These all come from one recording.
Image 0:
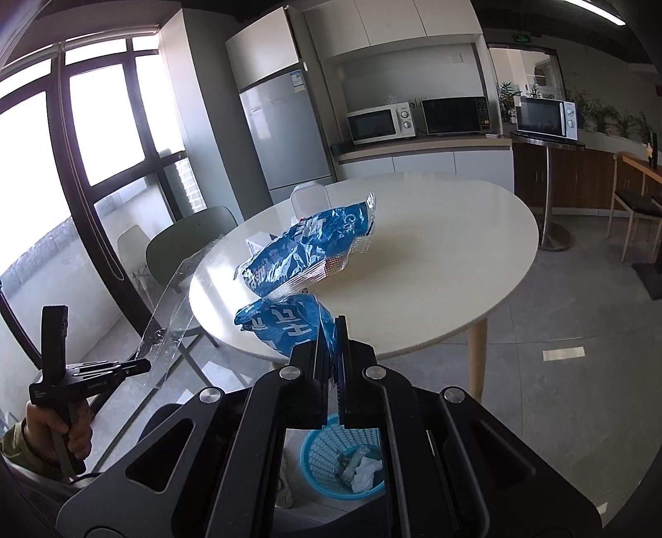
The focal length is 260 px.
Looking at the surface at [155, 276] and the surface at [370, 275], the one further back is the surface at [155, 276].
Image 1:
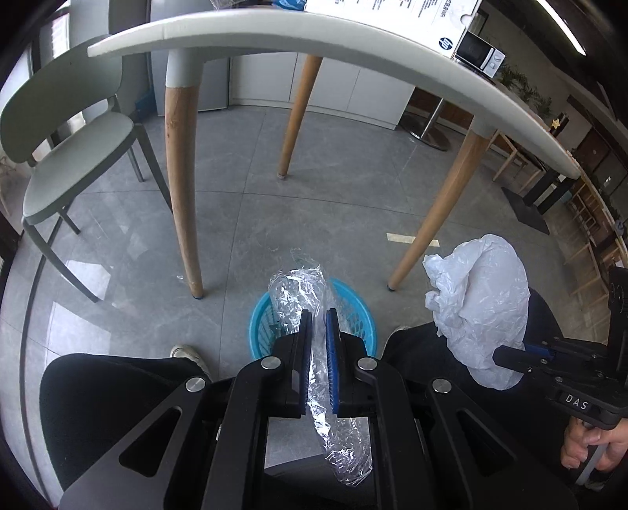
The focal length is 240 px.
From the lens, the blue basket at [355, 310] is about 0.549 m away.
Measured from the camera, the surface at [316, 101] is 1.361 m away.
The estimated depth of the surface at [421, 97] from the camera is 1.722 m.
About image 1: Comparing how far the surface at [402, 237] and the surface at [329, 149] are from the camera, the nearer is the surface at [402, 237].
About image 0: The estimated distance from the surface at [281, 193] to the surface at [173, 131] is 1.102 m.
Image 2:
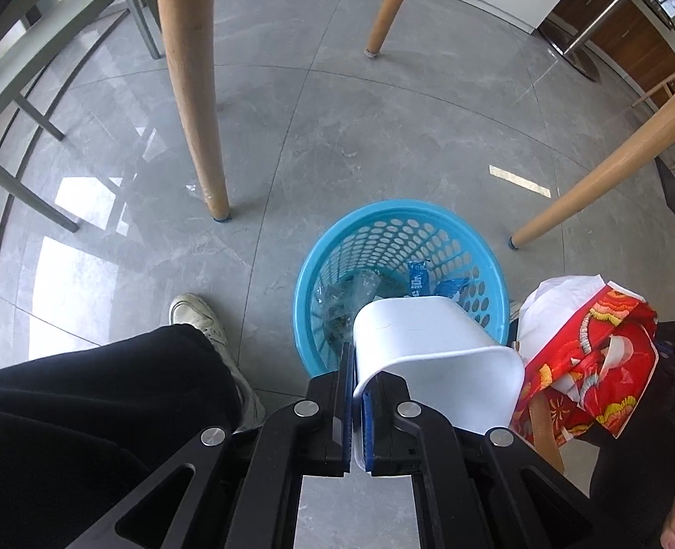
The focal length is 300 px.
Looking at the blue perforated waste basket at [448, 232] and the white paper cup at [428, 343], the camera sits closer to the white paper cup.
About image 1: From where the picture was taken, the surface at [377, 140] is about 1.415 m away.
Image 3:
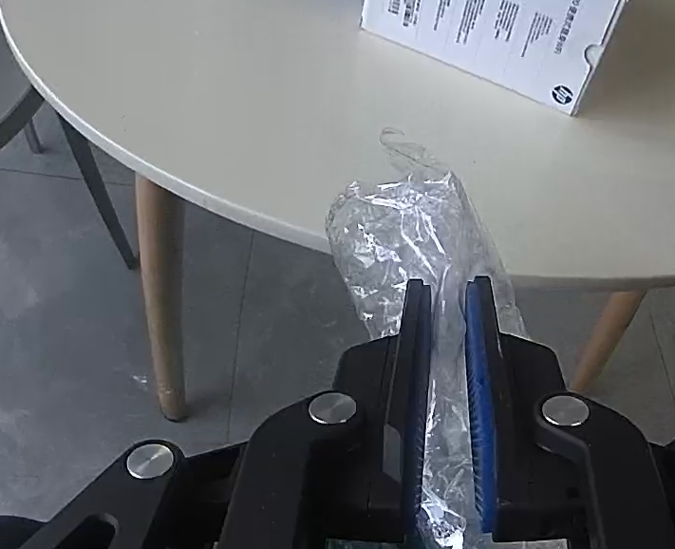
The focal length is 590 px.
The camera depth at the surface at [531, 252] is 0.207 m.
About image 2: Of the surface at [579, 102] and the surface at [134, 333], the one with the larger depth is the surface at [579, 102].
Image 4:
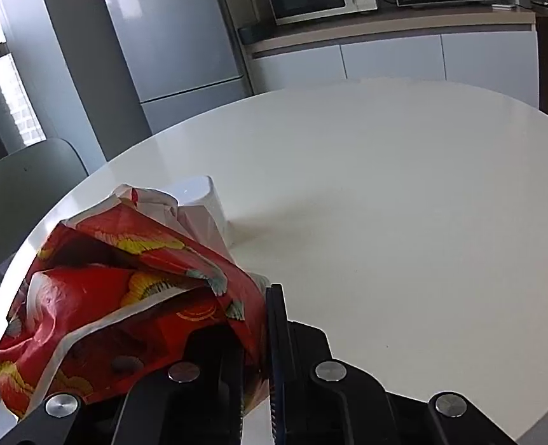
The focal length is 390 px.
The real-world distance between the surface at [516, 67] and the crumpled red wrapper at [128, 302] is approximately 1.575 m.
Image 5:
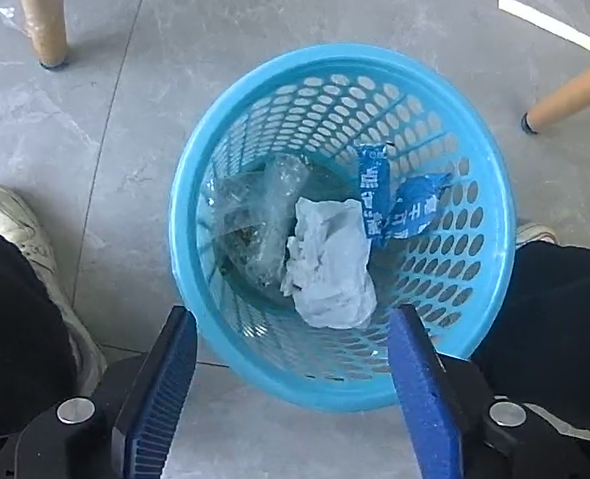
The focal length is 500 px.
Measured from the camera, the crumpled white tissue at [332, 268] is 0.494 m away.
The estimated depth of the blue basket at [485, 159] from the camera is 0.380 m.
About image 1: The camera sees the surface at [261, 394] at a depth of 0.063 m.
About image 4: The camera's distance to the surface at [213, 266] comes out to 0.095 m.
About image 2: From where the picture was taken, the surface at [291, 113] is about 0.639 m away.
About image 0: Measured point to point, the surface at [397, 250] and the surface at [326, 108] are 1.572 m apart.
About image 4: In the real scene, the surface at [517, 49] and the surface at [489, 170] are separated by 1.183 m, point to point.
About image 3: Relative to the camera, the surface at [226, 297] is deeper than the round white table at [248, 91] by 0.790 m.
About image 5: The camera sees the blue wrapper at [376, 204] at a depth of 0.459 m.
